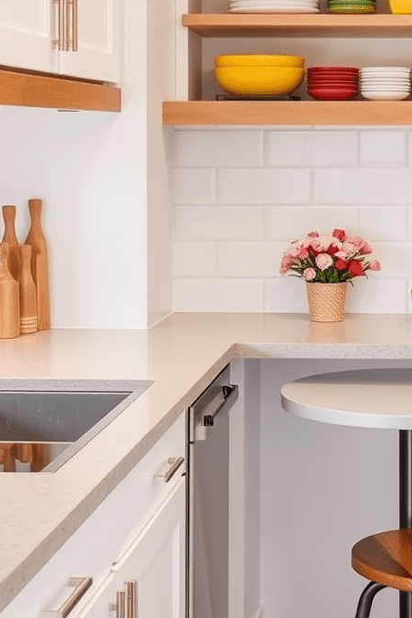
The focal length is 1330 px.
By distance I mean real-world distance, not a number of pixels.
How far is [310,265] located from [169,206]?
0.45 meters

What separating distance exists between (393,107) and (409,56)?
36 centimetres

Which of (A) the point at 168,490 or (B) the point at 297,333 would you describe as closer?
(A) the point at 168,490

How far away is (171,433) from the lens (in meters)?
2.50

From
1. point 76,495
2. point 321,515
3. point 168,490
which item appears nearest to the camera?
point 76,495

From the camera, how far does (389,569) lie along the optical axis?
277 centimetres

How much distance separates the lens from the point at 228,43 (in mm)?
3772

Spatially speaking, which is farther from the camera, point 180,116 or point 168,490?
point 180,116

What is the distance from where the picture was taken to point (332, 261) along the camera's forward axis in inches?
137

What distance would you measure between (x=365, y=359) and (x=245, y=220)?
56 centimetres

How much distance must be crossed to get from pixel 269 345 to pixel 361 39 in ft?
3.33

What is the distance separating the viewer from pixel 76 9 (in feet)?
8.80

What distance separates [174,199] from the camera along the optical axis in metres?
3.76

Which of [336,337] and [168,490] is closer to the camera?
[168,490]

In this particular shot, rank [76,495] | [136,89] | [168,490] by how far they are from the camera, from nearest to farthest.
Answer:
[76,495] → [168,490] → [136,89]

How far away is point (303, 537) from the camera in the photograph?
3.81 metres

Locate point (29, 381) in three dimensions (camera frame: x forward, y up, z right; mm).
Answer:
(2604, -135, -337)

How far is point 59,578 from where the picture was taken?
1752 mm

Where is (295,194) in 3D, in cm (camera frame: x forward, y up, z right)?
(374, 32, 25)

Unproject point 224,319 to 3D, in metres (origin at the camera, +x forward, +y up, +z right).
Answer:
(3.61, -0.03, 0.05)

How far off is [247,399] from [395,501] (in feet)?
1.85

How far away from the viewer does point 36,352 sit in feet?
9.71

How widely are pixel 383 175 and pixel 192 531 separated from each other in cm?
139
